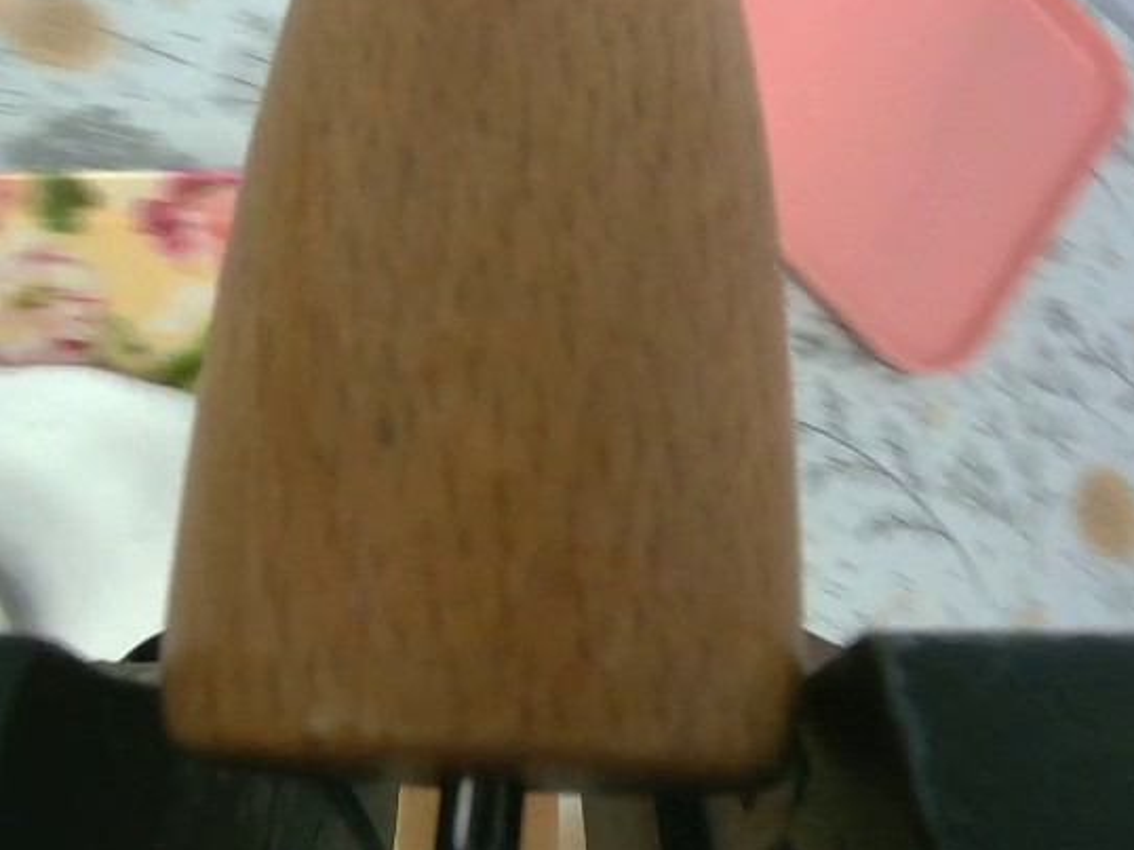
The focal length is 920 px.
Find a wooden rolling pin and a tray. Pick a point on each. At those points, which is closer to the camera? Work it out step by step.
Wooden rolling pin: at (483, 591), depth ≈ 5.6 cm
Tray: at (943, 81), depth ≈ 41.2 cm
Comparison: 5.6 < 41.2
Closer to the camera: wooden rolling pin
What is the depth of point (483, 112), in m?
0.06
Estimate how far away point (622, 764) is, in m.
0.06
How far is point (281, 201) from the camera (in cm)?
6.6
